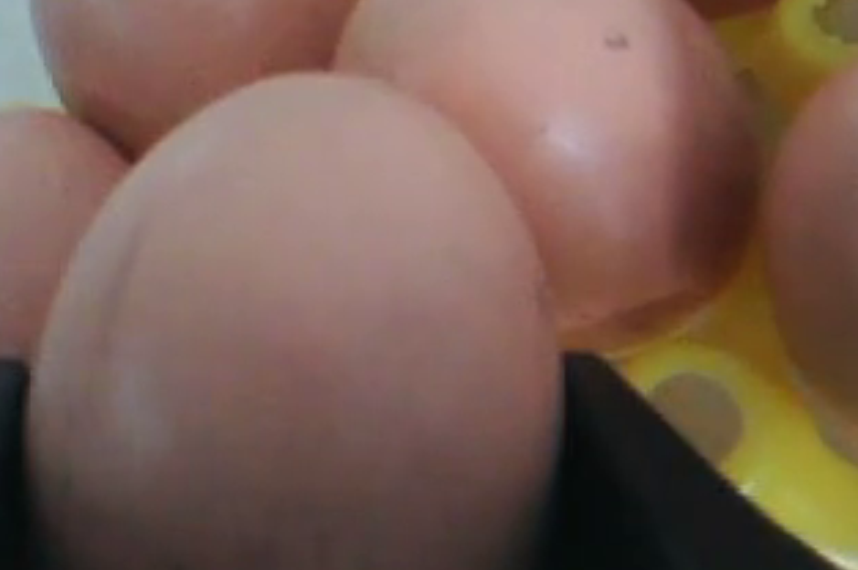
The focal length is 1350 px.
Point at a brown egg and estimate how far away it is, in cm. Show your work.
Location: (294, 439)
Edge pixels: (31, 437), (557, 437)
Apparent size = 557 - 31 = 526 px
Real size ~ 3.9 cm
Distance from the camera = focal length * real size / apparent size = 1350 * 3.9 / 526 = 10.0 cm
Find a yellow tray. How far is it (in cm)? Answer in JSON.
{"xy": [848, 4], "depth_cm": 14.7}
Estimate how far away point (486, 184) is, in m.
0.109
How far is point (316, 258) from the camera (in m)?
0.096
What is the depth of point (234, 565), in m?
0.091
